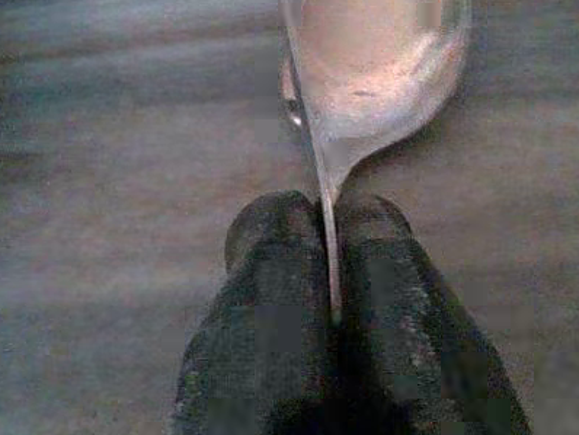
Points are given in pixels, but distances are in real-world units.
Prompt: How far are the spot at pixel (476, 415) and the spot at pixel (543, 328) from each other?
Response: 4.5 cm

Prompt: Camera-to-spoon range? Answer "None" if you can't see it.
Response: 13.7 cm

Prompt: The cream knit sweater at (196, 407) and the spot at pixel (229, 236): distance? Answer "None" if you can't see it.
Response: None

